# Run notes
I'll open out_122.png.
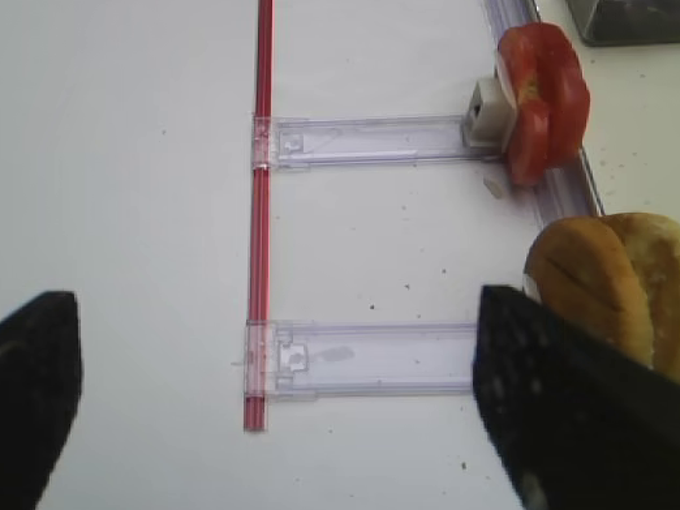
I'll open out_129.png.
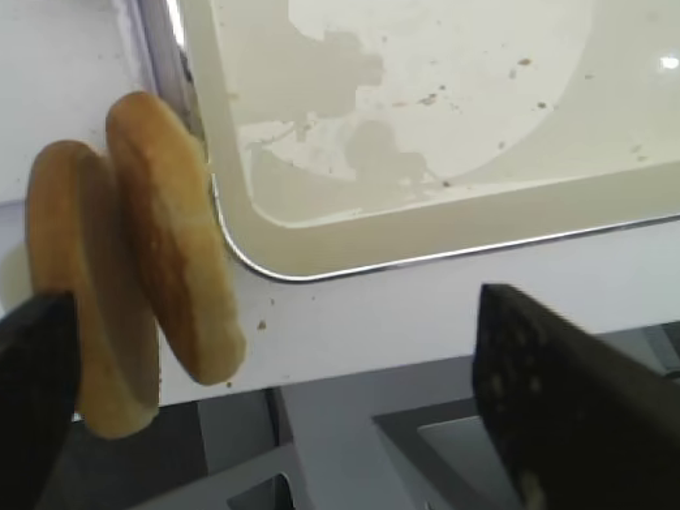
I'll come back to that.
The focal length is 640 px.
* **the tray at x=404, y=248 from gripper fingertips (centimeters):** 11
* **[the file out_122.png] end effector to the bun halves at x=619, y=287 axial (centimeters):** 11
